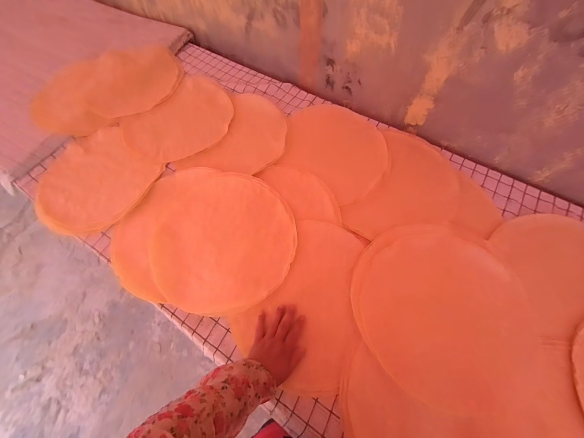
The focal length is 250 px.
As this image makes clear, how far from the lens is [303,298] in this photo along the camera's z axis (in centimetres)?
57.1

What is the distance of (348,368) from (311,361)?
0.08 meters

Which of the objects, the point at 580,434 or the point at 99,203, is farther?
the point at 99,203

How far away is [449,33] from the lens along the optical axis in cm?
57.8

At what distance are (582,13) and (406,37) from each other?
0.31 meters

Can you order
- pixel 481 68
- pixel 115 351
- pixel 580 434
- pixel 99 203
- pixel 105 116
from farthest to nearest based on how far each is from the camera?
pixel 115 351 → pixel 105 116 → pixel 99 203 → pixel 481 68 → pixel 580 434

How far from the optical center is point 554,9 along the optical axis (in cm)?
46.8

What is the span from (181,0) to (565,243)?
4.800 feet

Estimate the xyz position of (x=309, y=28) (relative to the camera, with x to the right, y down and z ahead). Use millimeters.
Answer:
(54, -580, 757)

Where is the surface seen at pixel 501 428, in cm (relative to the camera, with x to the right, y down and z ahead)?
(38.5, 38.5, 45.8)

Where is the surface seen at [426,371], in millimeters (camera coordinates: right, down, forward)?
(270, 307, 501)

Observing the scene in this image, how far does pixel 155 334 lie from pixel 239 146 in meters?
1.09

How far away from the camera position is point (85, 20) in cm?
109.8

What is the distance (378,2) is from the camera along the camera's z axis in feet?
2.02

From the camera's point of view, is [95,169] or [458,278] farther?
[95,169]

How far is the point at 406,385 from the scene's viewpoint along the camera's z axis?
19.17 inches

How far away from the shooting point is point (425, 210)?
25.34 inches

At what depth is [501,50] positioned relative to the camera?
1.802 feet

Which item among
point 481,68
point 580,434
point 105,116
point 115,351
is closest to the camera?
point 580,434

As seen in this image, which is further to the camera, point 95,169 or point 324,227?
point 95,169

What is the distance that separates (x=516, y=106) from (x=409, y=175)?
282mm

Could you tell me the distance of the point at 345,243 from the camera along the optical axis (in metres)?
0.61

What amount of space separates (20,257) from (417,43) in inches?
86.86
